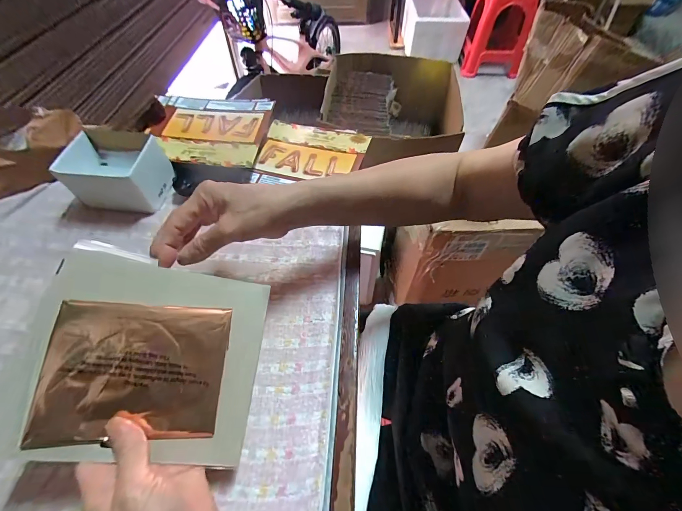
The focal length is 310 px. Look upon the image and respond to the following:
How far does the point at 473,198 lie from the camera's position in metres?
0.36

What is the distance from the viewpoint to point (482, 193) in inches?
14.18

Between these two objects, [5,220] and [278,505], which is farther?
[5,220]

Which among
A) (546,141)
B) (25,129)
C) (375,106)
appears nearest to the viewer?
(546,141)

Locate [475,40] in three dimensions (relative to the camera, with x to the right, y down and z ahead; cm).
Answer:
(96.8, -154.7, 222.2)

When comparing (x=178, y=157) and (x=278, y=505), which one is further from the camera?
(x=178, y=157)

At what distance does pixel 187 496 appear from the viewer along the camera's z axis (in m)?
0.24

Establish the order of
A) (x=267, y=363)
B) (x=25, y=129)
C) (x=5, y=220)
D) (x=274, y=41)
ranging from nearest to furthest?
(x=267, y=363), (x=5, y=220), (x=25, y=129), (x=274, y=41)

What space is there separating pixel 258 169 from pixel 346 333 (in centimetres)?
31.6

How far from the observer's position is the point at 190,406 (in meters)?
0.27

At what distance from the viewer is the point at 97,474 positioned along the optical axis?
0.24 meters

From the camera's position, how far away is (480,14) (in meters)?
2.15

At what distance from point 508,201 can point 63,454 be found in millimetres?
482

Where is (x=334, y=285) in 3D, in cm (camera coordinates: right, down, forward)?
(-0.9, 4.0, 40.5)

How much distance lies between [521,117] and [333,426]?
1.41m

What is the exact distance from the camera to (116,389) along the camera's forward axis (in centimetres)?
25.9

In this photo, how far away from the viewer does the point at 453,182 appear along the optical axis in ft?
1.17

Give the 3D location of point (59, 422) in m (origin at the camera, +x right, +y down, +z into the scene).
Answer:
(-0.225, 0.134, 0.244)

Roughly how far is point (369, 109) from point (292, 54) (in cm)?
69.0

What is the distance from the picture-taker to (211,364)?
0.28 meters

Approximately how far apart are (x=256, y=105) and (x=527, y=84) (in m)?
1.18

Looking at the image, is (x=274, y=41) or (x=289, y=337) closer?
(x=289, y=337)

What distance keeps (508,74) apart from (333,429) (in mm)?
2652
